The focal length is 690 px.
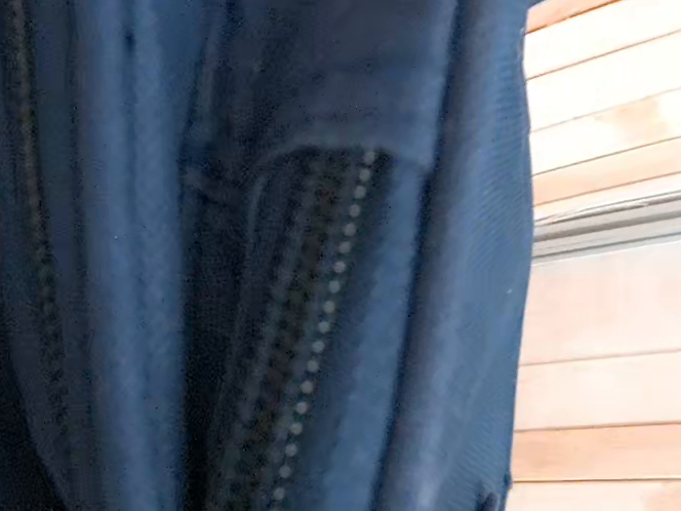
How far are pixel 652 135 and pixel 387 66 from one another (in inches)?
29.11

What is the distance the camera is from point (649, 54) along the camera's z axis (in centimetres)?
66.1

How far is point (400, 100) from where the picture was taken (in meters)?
0.070

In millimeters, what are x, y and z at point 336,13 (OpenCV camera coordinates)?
(-1, -22, 75)

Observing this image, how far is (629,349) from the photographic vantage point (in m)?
0.790

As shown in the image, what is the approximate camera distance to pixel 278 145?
0.238ft

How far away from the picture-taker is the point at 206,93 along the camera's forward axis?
0.076 m

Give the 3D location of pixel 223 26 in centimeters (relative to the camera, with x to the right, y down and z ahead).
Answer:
(-1.3, -2.2, 7.7)

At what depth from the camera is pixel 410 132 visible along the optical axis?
6.9cm

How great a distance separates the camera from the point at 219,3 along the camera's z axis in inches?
3.02

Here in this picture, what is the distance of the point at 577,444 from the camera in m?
0.765

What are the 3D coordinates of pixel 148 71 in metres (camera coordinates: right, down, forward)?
(-0.019, -0.016, 0.068)

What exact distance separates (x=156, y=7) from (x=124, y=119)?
0.038ft

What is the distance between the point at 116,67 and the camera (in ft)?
0.216
